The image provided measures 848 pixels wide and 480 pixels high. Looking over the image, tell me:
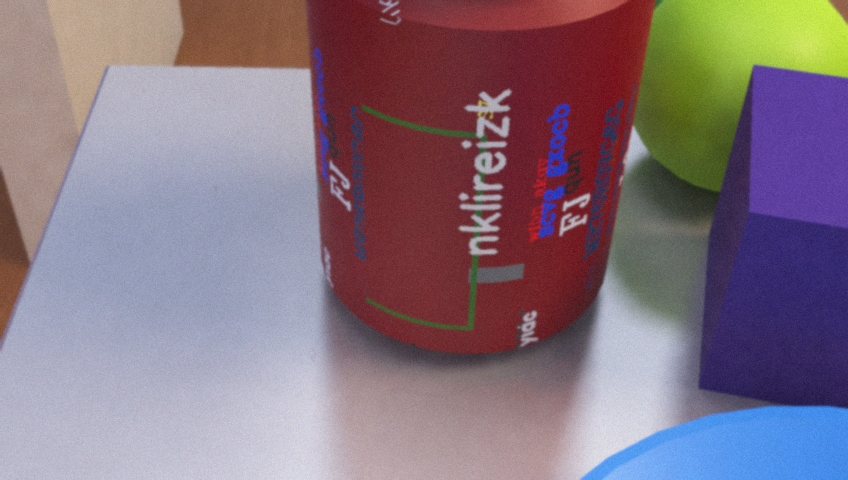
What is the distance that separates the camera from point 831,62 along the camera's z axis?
0.950 ft

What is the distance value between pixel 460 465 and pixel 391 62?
3.71 inches

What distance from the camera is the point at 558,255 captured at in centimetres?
25.6

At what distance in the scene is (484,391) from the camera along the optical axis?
0.27m

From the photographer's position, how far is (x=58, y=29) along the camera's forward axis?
119.8 cm

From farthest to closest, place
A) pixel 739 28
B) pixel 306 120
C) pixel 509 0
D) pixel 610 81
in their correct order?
1. pixel 306 120
2. pixel 739 28
3. pixel 610 81
4. pixel 509 0

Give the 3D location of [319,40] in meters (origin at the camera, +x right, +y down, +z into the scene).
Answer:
(-0.022, -0.042, 0.235)

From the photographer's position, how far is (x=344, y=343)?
0.919 feet

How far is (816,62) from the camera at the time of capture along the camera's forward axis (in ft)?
0.94

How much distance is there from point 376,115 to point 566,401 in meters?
0.09

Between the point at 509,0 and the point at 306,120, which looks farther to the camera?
the point at 306,120

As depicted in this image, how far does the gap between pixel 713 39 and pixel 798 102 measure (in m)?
0.04

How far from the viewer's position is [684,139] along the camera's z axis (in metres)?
0.30

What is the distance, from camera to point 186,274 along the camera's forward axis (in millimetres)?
297

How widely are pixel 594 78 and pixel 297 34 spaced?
167.2 centimetres

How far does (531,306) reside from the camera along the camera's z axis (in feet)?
0.86

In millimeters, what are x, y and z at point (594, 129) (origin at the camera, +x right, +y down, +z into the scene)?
(36, -23, 235)

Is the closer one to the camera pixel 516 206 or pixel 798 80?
pixel 516 206

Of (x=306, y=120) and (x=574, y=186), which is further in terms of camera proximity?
(x=306, y=120)

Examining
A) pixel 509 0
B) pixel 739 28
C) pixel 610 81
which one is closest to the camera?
pixel 509 0

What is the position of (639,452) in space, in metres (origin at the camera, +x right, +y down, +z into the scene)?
(0.045, 0.044, 0.230)

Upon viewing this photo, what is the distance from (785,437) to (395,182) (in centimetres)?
9.9

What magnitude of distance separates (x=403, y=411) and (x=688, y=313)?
0.08 meters
